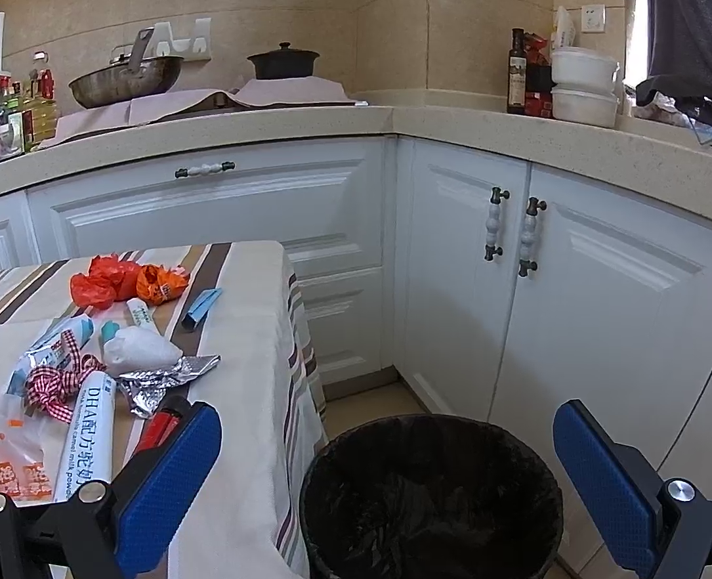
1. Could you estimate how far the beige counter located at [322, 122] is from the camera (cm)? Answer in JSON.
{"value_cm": 76.2}
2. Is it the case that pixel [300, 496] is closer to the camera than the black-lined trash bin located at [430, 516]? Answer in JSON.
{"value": true}
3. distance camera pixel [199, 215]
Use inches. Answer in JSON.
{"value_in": 30.0}
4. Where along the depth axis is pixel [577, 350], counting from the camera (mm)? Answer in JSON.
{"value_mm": 497}
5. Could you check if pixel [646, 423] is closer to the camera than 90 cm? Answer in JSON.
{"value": true}
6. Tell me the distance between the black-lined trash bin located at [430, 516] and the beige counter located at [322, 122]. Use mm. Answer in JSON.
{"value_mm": 713}
